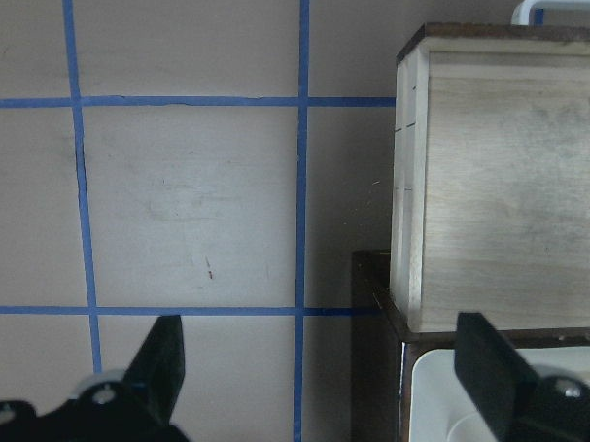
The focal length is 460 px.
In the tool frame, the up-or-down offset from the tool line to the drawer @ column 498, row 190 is 0.6 centimetres up.
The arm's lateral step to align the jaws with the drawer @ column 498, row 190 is 15.9 centimetres right.
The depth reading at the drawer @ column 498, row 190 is 37.8 centimetres.
